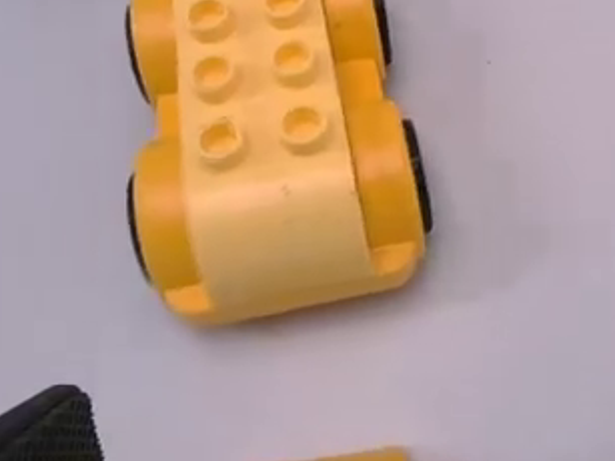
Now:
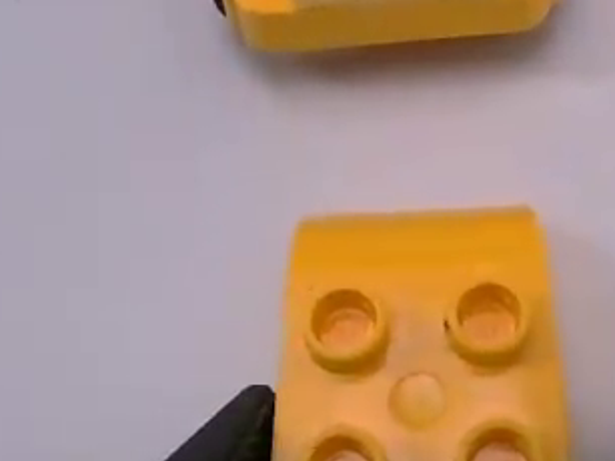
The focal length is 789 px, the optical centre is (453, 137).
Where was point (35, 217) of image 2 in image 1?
out of view
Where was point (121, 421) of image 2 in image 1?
out of view
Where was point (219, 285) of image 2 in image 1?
out of view
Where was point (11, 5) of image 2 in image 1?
out of view
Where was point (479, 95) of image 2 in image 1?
[371, 331]
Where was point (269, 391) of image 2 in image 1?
on the gripper
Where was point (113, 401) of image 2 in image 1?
out of view
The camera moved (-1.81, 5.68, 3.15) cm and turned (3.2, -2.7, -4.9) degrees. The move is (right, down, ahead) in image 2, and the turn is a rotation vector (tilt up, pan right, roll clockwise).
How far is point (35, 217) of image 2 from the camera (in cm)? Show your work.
Same point in image 1: out of view, so can't triangulate
Estimated depth ≈ 12.1 cm
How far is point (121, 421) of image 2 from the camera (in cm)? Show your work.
Same point in image 1: out of view, so can't triangulate
Estimated depth ≈ 10.3 cm
